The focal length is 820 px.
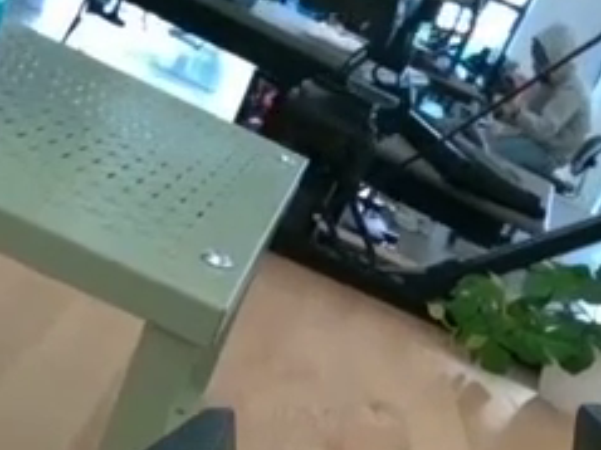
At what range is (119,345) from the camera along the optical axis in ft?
1.570

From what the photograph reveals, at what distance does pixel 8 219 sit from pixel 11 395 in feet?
0.707

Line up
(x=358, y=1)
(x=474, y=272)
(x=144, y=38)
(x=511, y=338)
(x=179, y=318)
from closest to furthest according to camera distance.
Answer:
(x=179, y=318) → (x=358, y=1) → (x=511, y=338) → (x=474, y=272) → (x=144, y=38)

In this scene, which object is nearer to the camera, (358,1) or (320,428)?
(320,428)

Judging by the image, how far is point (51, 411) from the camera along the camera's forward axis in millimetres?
394

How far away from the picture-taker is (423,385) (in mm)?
620

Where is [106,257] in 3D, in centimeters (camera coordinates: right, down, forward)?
(-4.9, 0.9, 20.7)

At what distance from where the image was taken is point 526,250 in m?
0.765

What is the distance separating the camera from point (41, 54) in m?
0.380

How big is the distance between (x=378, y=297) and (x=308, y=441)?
31.0 cm

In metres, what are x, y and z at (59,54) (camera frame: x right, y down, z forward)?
(-0.114, -0.080, 0.396)

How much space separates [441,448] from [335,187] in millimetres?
315

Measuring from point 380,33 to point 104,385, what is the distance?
0.322 metres

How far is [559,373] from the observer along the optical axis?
2.237ft

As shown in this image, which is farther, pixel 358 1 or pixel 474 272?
pixel 474 272

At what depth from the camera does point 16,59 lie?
1.159ft

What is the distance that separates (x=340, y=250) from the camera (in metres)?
0.779

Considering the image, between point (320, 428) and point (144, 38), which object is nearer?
point (320, 428)

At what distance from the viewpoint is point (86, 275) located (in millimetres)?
209

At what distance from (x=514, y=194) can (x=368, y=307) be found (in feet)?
1.671

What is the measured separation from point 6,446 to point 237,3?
40.07 inches

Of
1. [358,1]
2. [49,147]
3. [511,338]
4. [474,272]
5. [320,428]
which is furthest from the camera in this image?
[474,272]

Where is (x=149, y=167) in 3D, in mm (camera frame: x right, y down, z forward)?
(-52, -20, 288)
